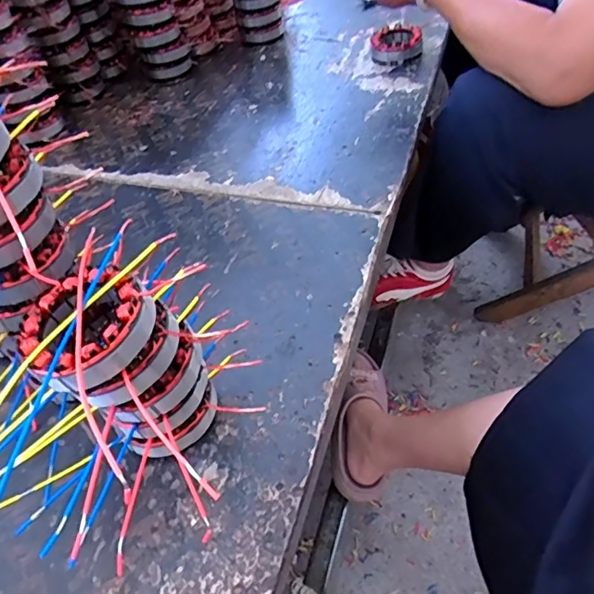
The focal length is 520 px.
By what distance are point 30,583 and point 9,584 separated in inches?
0.63

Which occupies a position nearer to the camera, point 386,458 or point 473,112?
point 473,112

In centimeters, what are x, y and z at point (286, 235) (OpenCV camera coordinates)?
(-1.3, -7.1, 59.5)

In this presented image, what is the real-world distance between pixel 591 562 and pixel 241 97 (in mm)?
763

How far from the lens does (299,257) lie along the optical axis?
1.867 feet

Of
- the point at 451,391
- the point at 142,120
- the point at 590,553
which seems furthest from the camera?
the point at 451,391

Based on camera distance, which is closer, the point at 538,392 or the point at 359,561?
the point at 538,392

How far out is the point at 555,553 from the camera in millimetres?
448

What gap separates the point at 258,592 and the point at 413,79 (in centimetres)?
73.2

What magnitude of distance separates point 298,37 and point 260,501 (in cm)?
87.1

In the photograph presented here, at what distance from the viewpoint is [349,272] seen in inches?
21.31

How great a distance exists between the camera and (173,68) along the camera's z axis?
2.895 ft

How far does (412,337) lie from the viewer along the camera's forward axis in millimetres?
1133

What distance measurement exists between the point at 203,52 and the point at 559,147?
62.0 cm

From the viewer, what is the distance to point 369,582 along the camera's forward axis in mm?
843

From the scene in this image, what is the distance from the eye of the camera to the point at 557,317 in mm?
1112

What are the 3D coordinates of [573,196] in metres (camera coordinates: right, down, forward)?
(0.424, -0.154, 0.796)

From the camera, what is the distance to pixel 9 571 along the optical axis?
15.18 inches

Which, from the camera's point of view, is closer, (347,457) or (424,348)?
(347,457)

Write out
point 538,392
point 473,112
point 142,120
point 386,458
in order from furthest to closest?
1. point 142,120
2. point 386,458
3. point 473,112
4. point 538,392

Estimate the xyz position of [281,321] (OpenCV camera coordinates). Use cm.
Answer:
(-1.6, 2.4, 51.5)

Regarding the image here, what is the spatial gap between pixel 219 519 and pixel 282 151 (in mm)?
489

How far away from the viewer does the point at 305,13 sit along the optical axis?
1.037 m
